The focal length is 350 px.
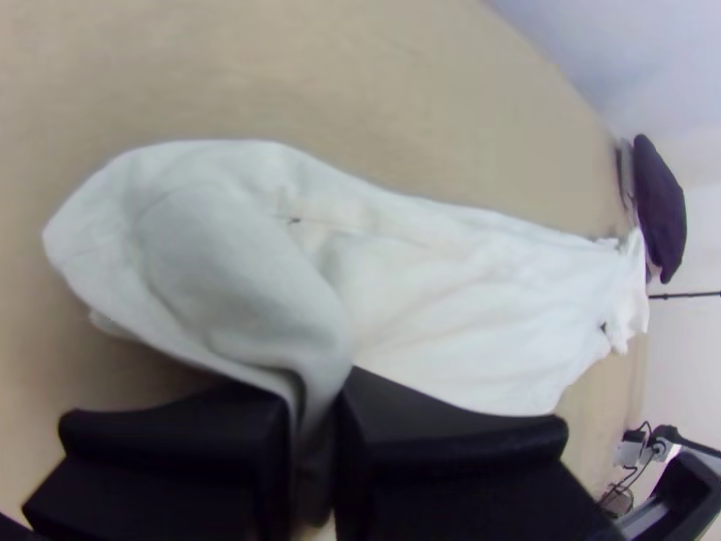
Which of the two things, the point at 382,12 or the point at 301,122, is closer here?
the point at 301,122

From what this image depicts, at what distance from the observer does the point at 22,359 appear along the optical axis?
0.071 meters

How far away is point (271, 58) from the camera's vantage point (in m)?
0.135

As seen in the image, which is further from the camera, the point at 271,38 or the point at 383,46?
the point at 383,46

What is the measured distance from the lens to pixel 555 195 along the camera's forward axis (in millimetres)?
288

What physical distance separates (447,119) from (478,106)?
4.8cm

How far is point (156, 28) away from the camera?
104 millimetres

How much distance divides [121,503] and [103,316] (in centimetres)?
8.5

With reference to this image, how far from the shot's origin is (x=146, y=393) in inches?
3.82

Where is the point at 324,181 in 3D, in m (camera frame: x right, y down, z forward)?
(-0.014, -0.036, 0.138)

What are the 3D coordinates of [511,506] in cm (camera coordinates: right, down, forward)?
(2.1, 3.0, 3.4)

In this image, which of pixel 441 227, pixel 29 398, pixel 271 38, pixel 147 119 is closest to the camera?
pixel 29 398

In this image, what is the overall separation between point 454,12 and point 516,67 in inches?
3.68

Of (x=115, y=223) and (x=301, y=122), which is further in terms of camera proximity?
(x=301, y=122)

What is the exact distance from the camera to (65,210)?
0.084m

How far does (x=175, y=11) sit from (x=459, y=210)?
182 millimetres

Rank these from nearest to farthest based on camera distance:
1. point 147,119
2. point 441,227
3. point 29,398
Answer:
point 29,398 → point 147,119 → point 441,227

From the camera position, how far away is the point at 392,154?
0.169 metres

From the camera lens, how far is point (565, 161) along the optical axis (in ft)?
1.056

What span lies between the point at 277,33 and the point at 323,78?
34 millimetres

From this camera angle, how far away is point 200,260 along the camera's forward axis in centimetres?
8.8

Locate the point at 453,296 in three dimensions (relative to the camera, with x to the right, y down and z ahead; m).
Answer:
(0.050, 0.013, 0.181)
